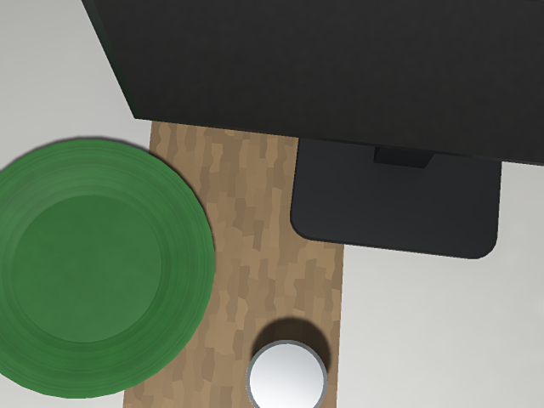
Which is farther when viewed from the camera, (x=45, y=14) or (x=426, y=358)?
(x=45, y=14)

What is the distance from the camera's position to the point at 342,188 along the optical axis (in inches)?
36.49

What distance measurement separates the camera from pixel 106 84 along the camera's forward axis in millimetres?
963

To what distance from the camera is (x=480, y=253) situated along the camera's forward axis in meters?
0.912

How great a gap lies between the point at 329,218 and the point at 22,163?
328 millimetres

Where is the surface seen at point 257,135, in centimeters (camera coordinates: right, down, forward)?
(-1.6, -7.4, 95.0)

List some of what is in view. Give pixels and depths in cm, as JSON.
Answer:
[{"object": "monitor", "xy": [354, 94], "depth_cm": 71.6}, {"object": "plate", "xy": [98, 268], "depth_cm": 91.1}]

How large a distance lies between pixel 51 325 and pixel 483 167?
0.483 meters

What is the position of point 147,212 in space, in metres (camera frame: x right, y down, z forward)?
(-0.132, 0.009, 0.923)

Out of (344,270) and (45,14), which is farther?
(45,14)

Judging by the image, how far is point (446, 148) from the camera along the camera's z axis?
2.702 feet

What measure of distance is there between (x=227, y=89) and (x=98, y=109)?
0.265 metres

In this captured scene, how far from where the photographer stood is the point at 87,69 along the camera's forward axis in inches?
38.07

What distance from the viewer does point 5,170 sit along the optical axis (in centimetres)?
91.7

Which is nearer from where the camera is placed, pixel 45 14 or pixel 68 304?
pixel 68 304

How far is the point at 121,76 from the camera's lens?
73.9 centimetres

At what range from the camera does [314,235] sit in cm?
91.5

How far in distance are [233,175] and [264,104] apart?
0.188 metres
